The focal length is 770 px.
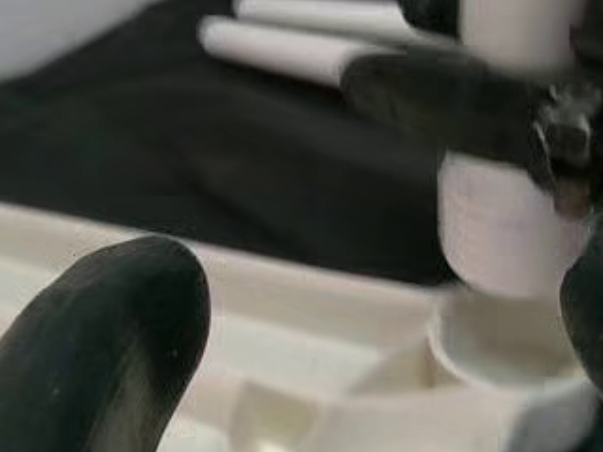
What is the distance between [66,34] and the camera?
0.60 meters

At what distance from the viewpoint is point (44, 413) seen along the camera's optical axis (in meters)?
0.06

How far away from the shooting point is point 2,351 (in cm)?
7.1

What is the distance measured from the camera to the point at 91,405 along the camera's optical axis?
0.07 meters

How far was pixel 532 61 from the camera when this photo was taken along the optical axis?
0.660 feet

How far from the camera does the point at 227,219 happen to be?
1.493 feet

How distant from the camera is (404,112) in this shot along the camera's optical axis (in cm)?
22.6

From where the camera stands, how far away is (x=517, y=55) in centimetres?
20.3

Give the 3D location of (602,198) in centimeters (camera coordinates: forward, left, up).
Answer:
(19.9, -7.9, 0.7)

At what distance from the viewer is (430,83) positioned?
217 mm
